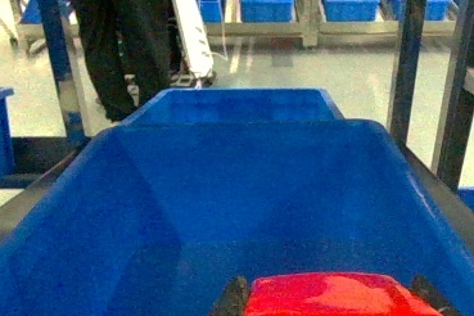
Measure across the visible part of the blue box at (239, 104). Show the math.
Actual span ~ 34.8 cm
Edges: (140, 108), (332, 102)
Span in the image = sqrt((332 - 140)**2 + (108 - 102)**2) = 192 px
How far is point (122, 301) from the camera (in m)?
0.557
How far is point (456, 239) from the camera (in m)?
0.381
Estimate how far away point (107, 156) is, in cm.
58.3
